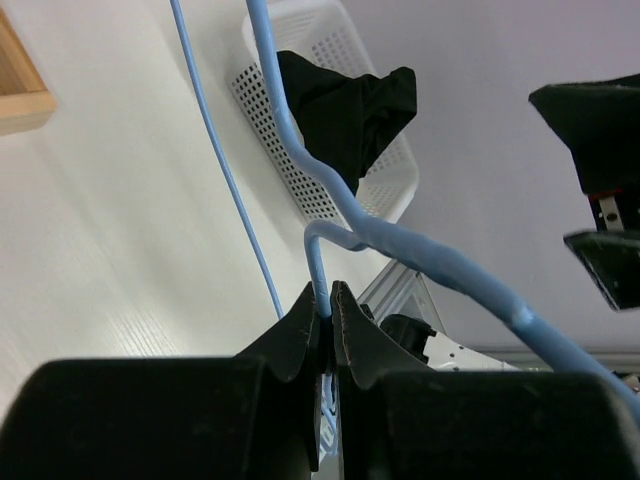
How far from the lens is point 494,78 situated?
0.614m

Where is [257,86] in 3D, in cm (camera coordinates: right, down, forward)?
(-8.7, -19.9, 50.3)

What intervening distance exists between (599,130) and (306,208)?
403 millimetres

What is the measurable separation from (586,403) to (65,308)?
42.4cm

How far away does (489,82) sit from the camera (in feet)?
2.035

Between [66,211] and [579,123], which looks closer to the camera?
[579,123]

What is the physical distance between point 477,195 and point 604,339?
357mm

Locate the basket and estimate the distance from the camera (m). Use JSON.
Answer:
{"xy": [300, 189], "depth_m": 0.579}

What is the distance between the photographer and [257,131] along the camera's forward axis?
22.19 inches

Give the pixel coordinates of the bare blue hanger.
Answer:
(439, 263)

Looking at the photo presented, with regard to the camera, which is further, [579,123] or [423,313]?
[423,313]

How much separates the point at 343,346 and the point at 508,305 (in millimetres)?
37

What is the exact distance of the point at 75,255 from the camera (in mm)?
374

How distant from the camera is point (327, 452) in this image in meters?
0.565

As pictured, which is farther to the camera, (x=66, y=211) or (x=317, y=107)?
(x=317, y=107)

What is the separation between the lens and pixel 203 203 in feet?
1.610

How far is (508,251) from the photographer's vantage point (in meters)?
0.735

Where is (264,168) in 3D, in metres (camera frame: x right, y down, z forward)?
(-0.090, -0.107, 0.578)

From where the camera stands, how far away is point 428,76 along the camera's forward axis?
2.192 feet
